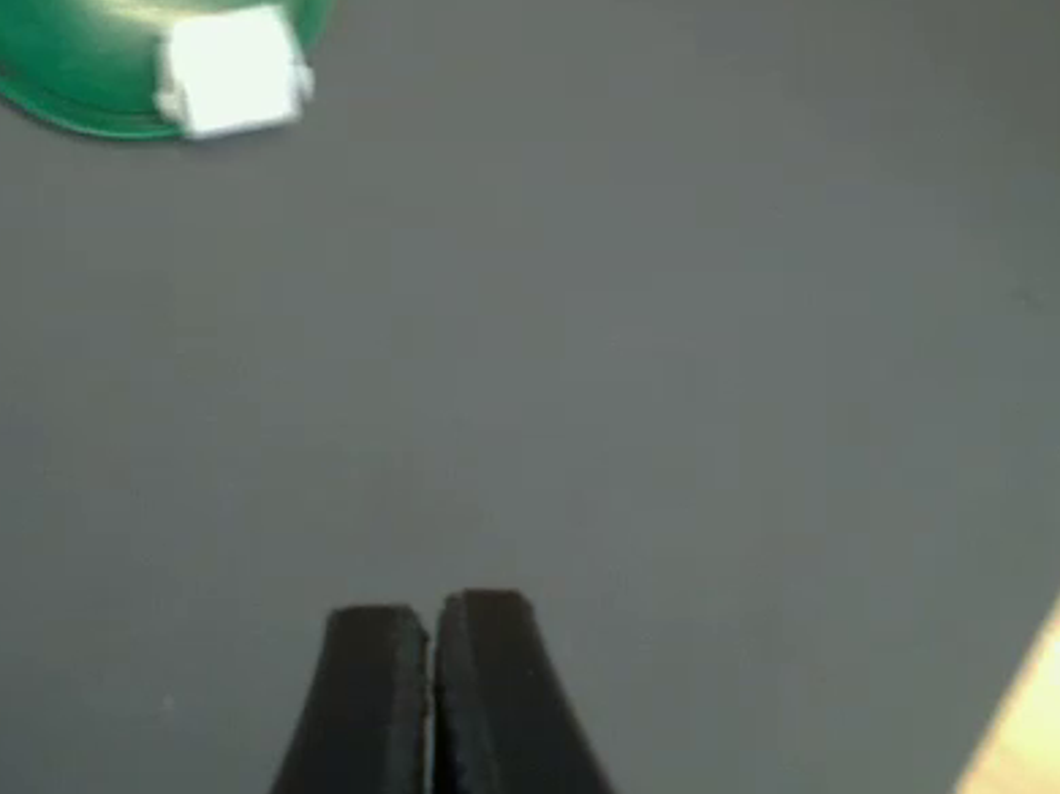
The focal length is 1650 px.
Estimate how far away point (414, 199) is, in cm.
35.9
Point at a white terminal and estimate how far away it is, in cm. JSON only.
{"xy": [235, 74], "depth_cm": 34.7}
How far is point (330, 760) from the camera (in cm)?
9.1
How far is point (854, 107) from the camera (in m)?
0.370
